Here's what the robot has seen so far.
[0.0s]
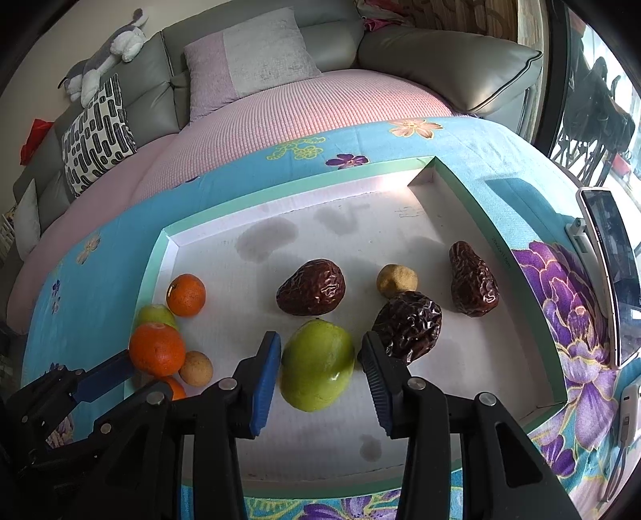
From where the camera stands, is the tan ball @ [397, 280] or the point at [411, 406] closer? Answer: the point at [411, 406]
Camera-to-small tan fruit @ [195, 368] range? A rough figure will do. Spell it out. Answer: six inches
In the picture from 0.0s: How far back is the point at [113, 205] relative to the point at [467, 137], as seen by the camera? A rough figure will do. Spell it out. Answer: seven inches
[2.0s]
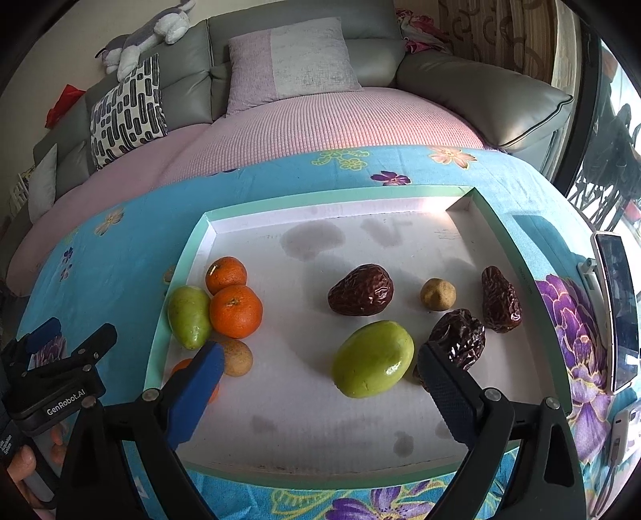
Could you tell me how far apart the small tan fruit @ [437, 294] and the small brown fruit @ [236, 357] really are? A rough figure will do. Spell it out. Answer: six inches
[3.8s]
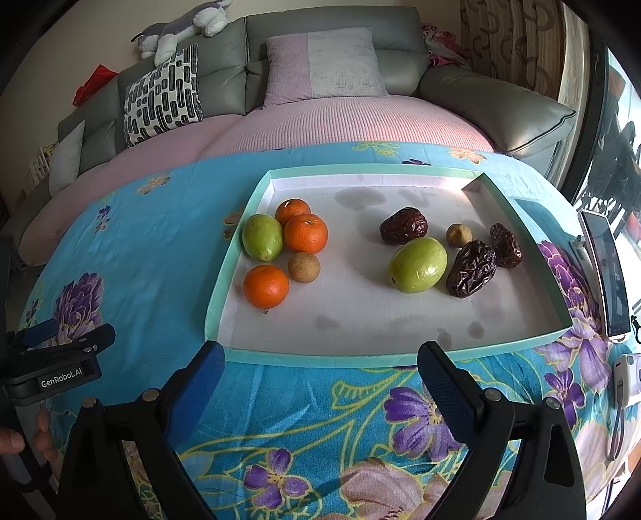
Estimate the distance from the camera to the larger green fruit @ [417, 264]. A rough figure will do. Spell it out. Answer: seven inches
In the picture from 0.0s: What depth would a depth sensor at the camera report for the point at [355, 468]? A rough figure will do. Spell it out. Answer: four inches
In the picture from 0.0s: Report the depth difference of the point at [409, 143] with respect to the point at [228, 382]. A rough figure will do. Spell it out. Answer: seven inches
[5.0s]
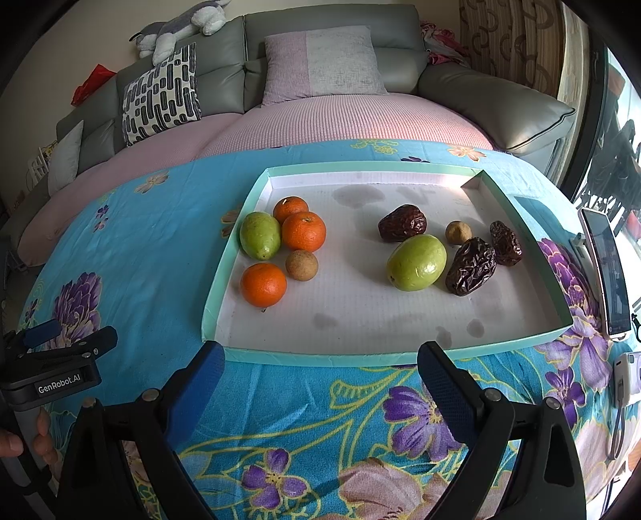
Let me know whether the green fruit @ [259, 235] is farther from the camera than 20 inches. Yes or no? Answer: no
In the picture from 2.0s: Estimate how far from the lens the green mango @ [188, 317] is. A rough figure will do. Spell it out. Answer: six inches
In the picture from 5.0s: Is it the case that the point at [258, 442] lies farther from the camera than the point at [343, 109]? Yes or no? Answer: no
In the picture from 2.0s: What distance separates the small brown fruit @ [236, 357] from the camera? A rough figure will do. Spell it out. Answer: six inches
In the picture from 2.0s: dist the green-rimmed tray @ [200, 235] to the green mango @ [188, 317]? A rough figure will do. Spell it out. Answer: four inches
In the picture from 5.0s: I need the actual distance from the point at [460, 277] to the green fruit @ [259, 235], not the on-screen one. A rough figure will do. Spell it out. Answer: seven inches
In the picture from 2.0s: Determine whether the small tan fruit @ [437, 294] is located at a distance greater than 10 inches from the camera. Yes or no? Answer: no
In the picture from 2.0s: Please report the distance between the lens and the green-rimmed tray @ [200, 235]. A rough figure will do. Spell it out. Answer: nine inches
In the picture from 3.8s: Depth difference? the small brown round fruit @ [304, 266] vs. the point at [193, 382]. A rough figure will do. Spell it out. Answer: five inches
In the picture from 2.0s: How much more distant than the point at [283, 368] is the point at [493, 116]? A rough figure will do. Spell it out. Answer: seven inches
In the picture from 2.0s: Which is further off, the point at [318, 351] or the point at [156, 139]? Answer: the point at [156, 139]
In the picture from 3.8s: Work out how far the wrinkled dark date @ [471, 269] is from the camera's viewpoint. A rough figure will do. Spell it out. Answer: seven inches
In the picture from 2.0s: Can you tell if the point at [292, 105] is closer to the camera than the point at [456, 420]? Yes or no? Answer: no
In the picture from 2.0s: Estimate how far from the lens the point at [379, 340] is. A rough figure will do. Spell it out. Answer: five inches
